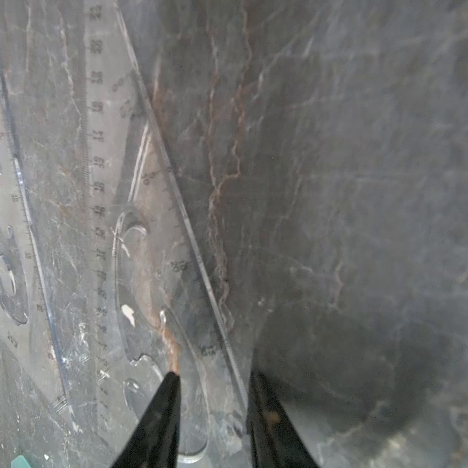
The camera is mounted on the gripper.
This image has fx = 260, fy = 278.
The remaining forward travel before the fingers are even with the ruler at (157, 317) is 1.0 inches.
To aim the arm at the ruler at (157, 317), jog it 1.1 inches left and 0.2 inches up.
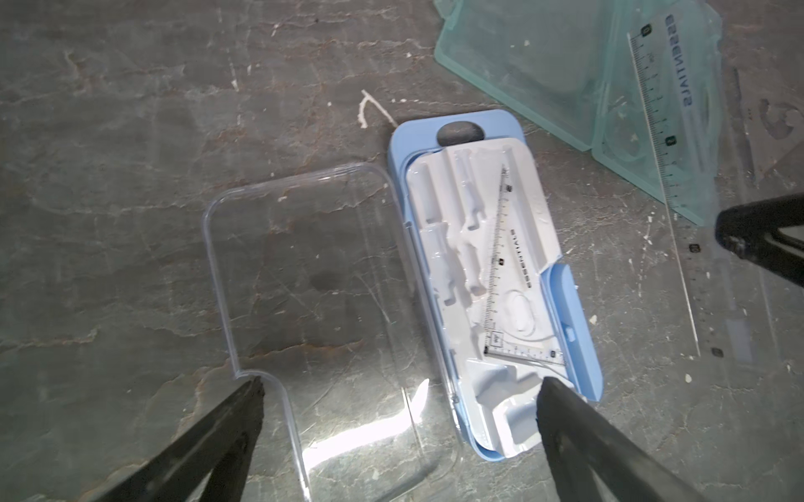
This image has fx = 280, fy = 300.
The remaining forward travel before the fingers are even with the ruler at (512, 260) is 3.7 inches.
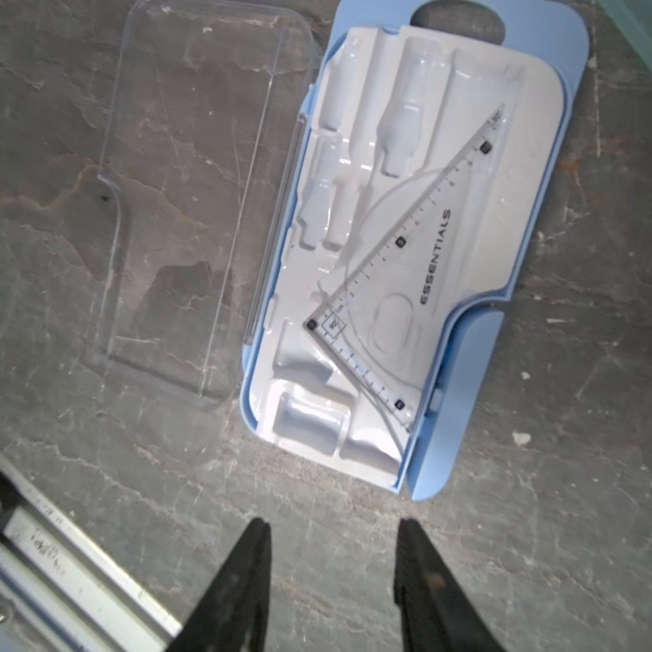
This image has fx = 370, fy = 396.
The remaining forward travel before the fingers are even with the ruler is 3.3 inches.
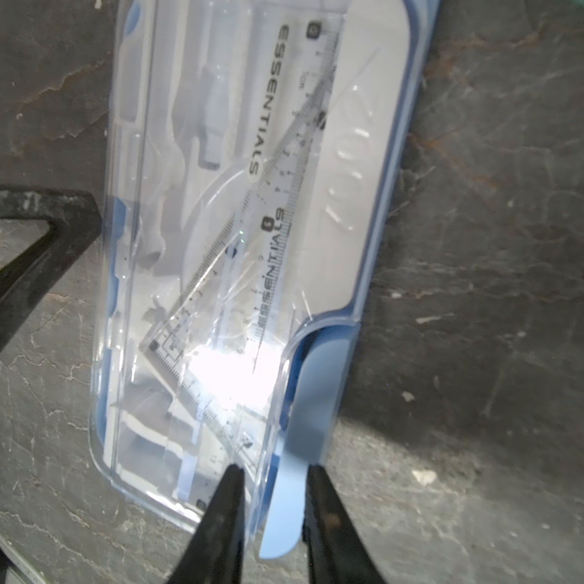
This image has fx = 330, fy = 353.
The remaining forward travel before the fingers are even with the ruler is 1.3 inches.
